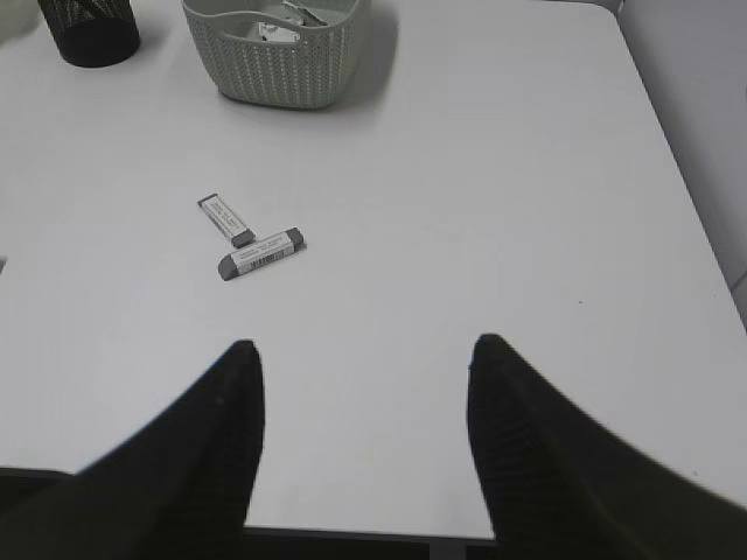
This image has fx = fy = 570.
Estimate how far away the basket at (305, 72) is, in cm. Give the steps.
True span ~ 13.7 cm
Edge pixels: (200, 54), (358, 54)
Span in pixels = 358 - 200 = 158 px
Depth = focal length * true span / span in pixels = 570 * 13.7 / 158 = 49.4 cm
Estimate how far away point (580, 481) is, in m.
0.070
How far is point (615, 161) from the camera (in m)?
0.504
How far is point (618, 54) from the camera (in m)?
0.608
